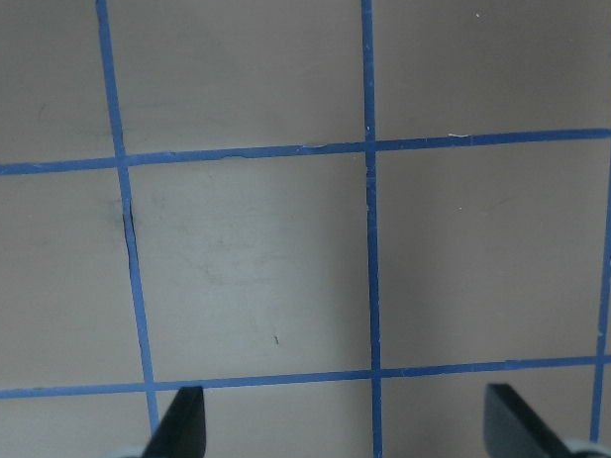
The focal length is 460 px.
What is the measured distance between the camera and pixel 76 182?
445mm

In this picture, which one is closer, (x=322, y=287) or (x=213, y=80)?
(x=213, y=80)

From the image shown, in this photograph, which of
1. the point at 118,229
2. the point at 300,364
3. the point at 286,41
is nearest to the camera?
the point at 286,41

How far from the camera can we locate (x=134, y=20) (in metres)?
0.418

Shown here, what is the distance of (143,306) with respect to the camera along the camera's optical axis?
18.47 inches

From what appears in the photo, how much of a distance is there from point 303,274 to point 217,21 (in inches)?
9.98

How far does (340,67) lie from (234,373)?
12.88 inches

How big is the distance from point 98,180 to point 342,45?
26.6 cm

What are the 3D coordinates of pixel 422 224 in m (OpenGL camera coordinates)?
(0.116, 0.005, -0.456)

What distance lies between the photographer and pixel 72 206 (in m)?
0.449

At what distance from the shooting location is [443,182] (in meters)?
0.449

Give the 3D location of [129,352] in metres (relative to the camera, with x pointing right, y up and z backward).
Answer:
(-0.184, -0.129, -0.479)

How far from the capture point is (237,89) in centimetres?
43.0

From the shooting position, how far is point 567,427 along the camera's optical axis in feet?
1.639

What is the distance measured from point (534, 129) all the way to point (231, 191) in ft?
0.982

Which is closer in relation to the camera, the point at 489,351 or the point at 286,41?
the point at 286,41

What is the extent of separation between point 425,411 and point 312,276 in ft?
0.639

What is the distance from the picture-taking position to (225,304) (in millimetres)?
470

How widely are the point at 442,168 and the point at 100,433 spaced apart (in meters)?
0.456

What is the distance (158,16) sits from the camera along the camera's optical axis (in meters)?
0.418

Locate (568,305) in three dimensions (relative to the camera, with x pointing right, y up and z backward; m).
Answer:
(0.273, -0.079, -0.473)

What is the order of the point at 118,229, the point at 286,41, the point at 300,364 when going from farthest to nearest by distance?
the point at 300,364 → the point at 118,229 → the point at 286,41
